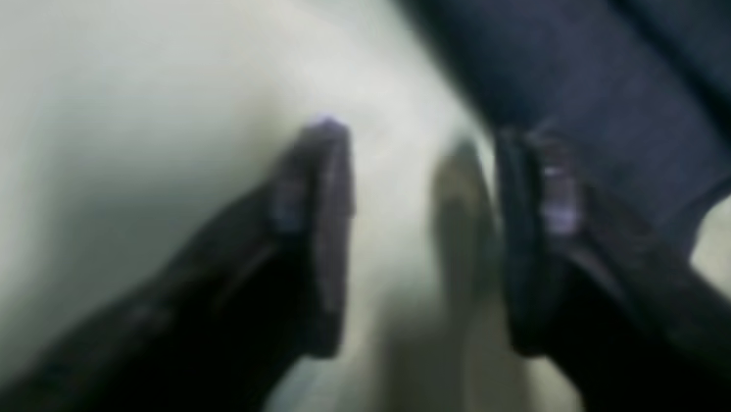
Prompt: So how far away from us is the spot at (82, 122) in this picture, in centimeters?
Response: Somewhere near 10.8 centimeters.

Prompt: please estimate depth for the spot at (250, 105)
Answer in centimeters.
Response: The depth is 11.5 centimeters.

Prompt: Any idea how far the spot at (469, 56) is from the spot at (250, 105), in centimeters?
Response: Roughly 4.9 centimeters in a straight line.

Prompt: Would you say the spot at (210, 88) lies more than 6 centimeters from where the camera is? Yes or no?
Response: yes

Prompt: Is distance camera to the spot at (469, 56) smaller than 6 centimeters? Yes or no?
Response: no

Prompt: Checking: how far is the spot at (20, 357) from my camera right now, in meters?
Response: Estimated at 0.104 meters.

